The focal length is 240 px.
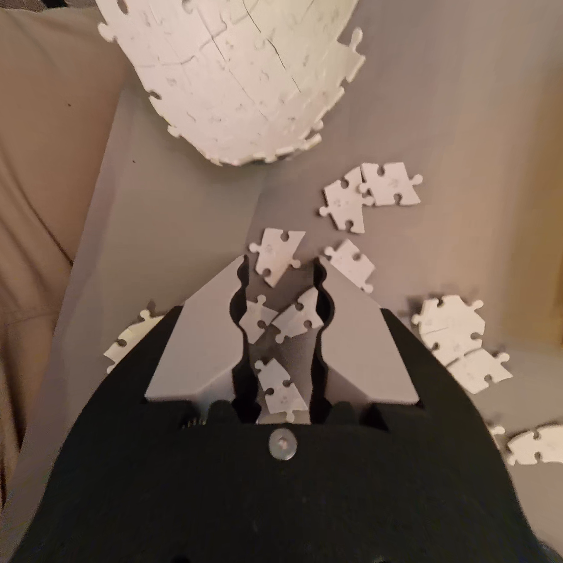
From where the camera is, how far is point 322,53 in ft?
0.429

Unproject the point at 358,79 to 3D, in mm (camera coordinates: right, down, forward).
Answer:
(48, -126, 148)

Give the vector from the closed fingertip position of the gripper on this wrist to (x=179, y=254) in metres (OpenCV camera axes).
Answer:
(-0.068, -0.003, 0.004)

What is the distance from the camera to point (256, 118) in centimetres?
14.5

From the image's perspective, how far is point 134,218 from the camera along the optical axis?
156 mm

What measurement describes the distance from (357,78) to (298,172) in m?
0.068

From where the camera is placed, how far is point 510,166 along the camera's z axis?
5.84 inches

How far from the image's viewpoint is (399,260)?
0.504ft

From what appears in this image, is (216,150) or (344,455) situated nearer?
(344,455)

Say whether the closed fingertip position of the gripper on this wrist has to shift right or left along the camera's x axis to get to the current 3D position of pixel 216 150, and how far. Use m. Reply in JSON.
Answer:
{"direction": "left", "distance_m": 0.036}

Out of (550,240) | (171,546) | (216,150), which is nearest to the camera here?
(171,546)

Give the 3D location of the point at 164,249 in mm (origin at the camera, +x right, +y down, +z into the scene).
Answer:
(-78, -21, 157)

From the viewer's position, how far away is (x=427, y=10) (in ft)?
0.473

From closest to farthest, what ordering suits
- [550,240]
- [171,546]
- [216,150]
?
[171,546], [216,150], [550,240]

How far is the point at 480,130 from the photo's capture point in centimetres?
14.8

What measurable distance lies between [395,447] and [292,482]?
2.2 cm

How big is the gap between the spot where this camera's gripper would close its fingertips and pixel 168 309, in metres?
0.084

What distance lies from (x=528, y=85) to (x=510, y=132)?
0.030 metres

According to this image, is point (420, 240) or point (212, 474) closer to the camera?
point (212, 474)

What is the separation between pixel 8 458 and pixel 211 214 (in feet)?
0.804

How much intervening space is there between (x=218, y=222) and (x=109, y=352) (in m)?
0.112

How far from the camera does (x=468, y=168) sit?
0.489 ft

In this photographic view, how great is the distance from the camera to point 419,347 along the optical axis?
7.7 cm

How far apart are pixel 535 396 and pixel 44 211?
39.4 centimetres

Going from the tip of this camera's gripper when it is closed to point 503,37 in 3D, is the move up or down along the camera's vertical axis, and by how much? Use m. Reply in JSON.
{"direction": "up", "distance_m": 0.134}

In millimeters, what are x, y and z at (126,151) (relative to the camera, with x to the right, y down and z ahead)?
(-101, -85, 153)

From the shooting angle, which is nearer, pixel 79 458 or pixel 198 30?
pixel 79 458
